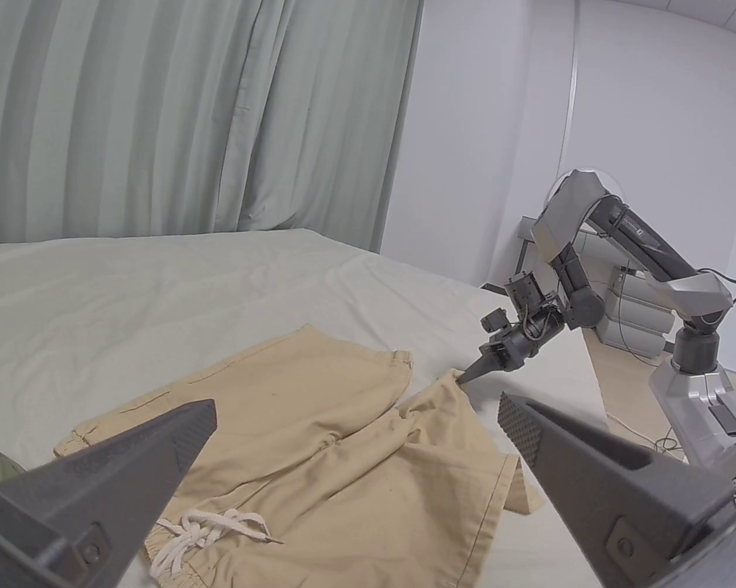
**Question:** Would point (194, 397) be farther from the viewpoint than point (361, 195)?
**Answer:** no

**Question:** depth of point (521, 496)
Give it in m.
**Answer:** 0.31 m

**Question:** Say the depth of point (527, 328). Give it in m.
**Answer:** 0.46 m

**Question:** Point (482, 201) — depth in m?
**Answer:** 2.02 m

